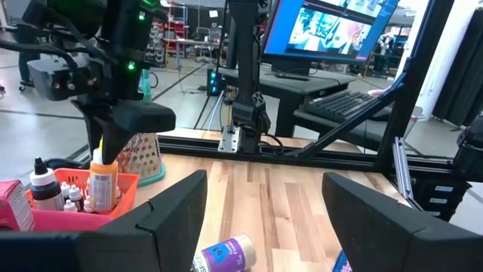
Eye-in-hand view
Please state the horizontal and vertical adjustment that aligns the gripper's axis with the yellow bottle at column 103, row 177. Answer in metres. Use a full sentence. The alignment correction needed for the yellow bottle at column 103, row 177 in gripper coordinates is 0.209 metres to the left and 0.113 metres down.
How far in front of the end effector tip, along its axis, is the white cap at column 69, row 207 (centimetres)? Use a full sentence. The forward distance from the fingertips along the gripper's pointing direction to the white cap at column 69, row 207 is 21.8 centimetres.
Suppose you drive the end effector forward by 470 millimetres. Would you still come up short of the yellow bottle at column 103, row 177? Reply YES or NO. NO
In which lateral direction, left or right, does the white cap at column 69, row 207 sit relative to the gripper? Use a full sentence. For alignment with the white cap at column 69, row 207, the direction of travel is left.
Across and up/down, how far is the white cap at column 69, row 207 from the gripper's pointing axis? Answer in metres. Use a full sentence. The sideways and vertical offset from the gripper's axis to the white cap at column 69, row 207 is 0.280 metres to the left and 0.173 metres down.
